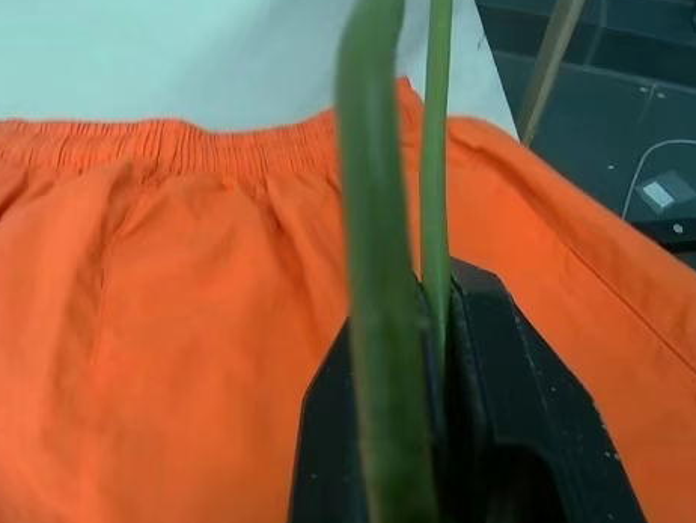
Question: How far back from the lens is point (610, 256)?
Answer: Approx. 0.22 m.

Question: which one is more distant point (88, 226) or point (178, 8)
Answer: Point (178, 8).

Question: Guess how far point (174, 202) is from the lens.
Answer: Approx. 0.25 m.

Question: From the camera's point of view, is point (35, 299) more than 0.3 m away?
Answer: No.

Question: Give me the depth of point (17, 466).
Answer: Approx. 0.20 m.

